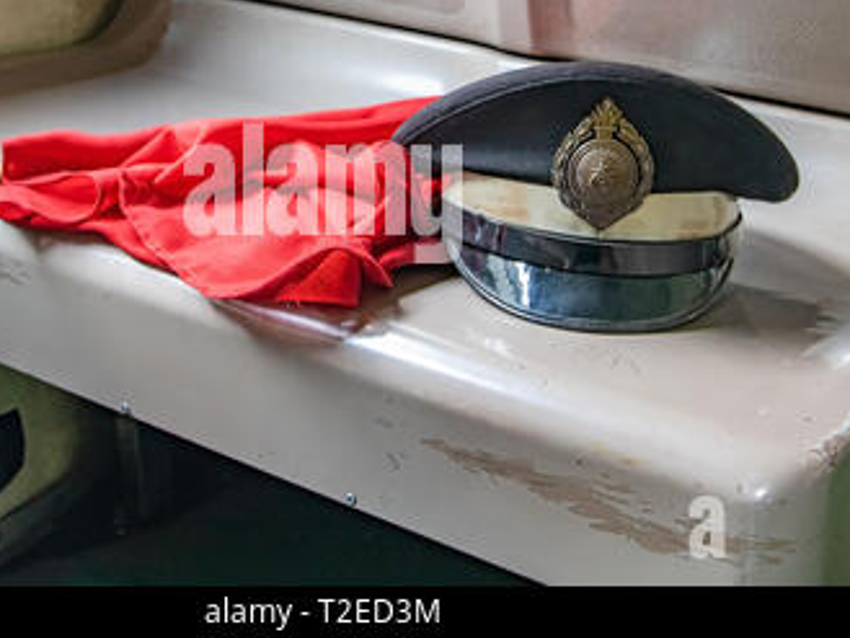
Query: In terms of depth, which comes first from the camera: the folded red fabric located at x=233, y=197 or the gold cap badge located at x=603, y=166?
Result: The gold cap badge.
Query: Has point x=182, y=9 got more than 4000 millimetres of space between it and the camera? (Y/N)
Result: N.
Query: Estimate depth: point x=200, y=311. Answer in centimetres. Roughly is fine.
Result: 132 centimetres.
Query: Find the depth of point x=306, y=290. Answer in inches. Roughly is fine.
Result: 50 inches.
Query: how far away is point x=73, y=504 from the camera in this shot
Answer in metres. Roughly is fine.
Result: 1.96 metres.
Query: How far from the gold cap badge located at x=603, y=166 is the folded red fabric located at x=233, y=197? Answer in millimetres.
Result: 300 millimetres.
